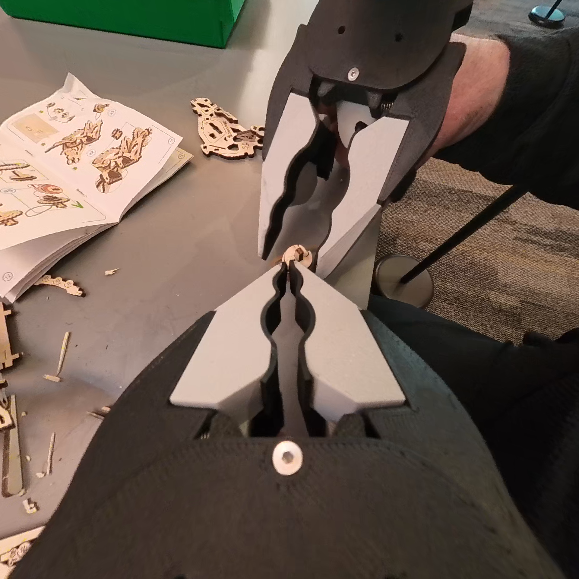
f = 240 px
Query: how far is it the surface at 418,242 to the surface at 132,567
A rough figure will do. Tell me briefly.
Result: Just about 115 centimeters.
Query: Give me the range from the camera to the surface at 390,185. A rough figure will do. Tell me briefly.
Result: 13 centimeters from the camera.
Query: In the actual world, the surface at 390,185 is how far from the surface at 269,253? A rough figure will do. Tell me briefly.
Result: Around 9 centimeters.
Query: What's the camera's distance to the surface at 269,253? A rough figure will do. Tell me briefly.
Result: Roughly 18 centimeters.
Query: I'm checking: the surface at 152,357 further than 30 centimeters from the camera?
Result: Nope.
